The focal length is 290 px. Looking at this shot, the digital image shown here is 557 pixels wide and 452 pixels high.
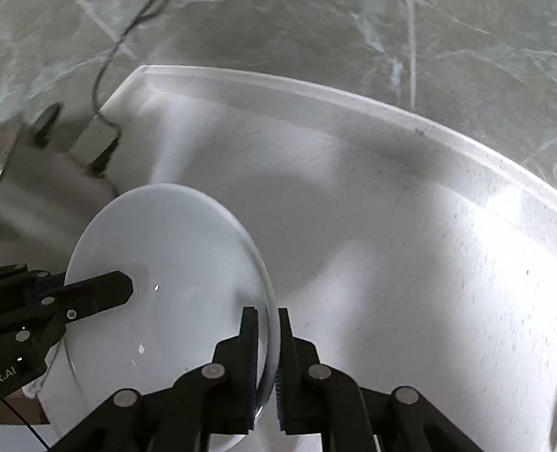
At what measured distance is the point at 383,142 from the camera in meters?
0.25

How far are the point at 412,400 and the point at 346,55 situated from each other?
0.787 feet

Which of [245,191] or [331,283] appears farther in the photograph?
[245,191]

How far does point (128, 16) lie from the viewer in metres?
0.29

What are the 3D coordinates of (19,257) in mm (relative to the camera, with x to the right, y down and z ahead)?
(-283, 30, 216)

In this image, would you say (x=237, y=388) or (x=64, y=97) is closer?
(x=237, y=388)

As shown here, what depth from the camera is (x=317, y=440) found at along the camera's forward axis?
0.18 metres

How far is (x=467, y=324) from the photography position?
186 mm

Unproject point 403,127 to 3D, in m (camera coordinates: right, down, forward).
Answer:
(0.106, -0.085, 0.217)

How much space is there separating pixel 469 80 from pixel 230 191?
25.4 centimetres

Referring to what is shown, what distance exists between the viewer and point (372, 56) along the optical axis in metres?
0.19

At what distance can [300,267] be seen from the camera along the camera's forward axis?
251 millimetres

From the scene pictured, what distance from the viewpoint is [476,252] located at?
0.672 feet

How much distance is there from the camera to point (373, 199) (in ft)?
0.83

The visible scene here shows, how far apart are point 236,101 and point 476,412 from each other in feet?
1.40

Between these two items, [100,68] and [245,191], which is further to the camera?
[100,68]

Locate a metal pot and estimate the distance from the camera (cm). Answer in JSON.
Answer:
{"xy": [42, 191], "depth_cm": 22.9}

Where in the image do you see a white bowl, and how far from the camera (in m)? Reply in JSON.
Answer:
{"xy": [167, 238], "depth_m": 0.136}

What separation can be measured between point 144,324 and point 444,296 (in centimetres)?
22.0
